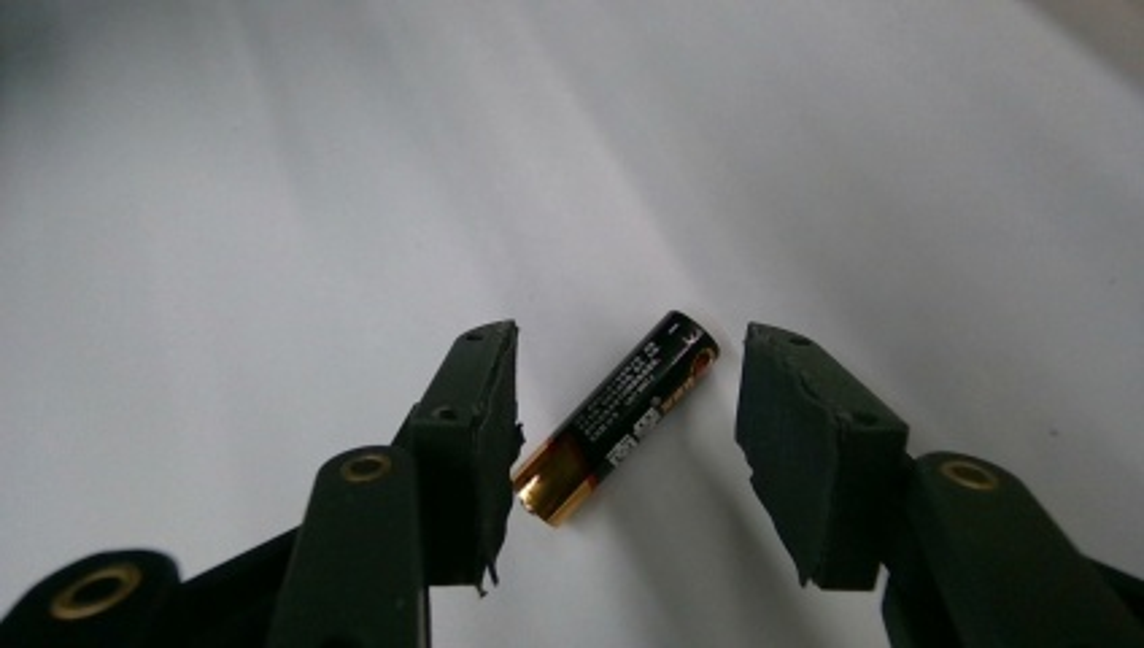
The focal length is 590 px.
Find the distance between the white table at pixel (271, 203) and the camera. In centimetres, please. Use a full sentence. The white table at pixel (271, 203) is at a depth of 16.9 cm.
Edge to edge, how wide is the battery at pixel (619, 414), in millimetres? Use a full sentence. For the battery at pixel (619, 414), the width is 13 mm.
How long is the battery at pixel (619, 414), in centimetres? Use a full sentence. In real life, the battery at pixel (619, 414) is about 4.9 cm long.
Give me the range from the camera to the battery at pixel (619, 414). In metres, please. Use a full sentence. Looking through the camera, the battery at pixel (619, 414) is about 0.114 m away.
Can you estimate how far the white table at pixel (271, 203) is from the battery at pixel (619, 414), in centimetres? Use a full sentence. The white table at pixel (271, 203) lies at a distance from the battery at pixel (619, 414) of about 12.3 cm.
